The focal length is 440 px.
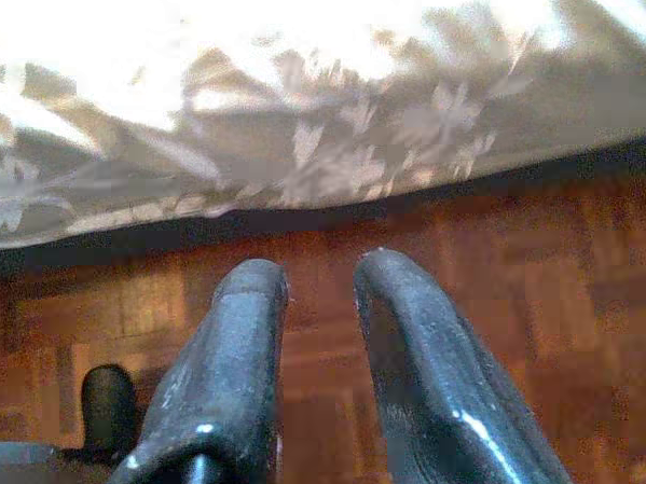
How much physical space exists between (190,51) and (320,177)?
0.179 metres

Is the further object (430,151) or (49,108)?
(430,151)

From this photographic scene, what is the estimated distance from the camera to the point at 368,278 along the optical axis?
0.089 m

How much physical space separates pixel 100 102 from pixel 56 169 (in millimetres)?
82

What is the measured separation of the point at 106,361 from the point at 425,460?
0.733 m

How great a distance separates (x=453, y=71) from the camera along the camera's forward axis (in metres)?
0.339

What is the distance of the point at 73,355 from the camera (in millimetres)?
679

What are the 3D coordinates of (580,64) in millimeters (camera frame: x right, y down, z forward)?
(209, -144, 351)

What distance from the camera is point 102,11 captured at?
0.912 feet

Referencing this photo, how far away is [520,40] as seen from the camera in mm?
329

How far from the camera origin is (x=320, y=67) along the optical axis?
1.050ft

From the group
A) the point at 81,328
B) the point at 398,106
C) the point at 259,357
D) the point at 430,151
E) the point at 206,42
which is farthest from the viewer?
the point at 81,328

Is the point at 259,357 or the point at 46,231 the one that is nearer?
the point at 259,357

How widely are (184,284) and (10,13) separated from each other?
478mm

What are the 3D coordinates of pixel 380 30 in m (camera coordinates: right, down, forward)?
(0.041, -0.153, 0.311)

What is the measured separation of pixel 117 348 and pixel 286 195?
434 mm

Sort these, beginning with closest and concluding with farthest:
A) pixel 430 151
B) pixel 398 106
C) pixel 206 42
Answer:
pixel 206 42
pixel 398 106
pixel 430 151

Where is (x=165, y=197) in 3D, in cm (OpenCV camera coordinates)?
(-15.6, -4.3, 42.2)

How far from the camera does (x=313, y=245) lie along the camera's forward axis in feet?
2.335

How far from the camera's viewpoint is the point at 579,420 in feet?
2.373

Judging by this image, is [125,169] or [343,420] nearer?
[125,169]

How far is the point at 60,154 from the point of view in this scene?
32.6cm

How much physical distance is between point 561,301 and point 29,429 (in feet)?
2.940
